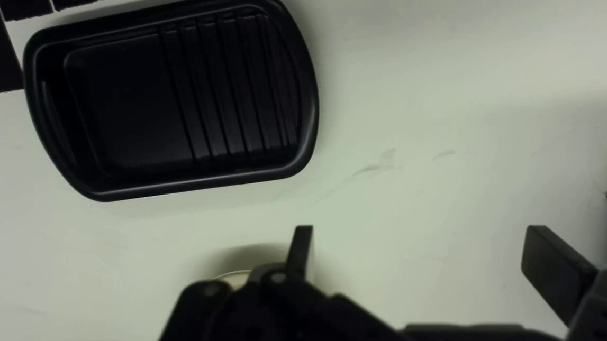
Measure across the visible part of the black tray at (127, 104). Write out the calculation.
Real size ≈ 25.5 cm
Edge pixels: (30, 116), (315, 78)
Size in the image = sqrt((315 - 30)^2 + (116 - 78)^2) = 288 px
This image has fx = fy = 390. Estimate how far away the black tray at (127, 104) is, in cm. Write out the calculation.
Depth = focal length * real size / size in the image = 390 * 25.5 / 288 = 34.5 cm
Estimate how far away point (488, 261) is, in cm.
37.8
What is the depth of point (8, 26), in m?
0.349
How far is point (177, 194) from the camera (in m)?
0.388
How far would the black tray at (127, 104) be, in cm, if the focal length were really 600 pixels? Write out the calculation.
Depth = focal length * real size / size in the image = 600 * 25.5 / 288 = 53.1 cm
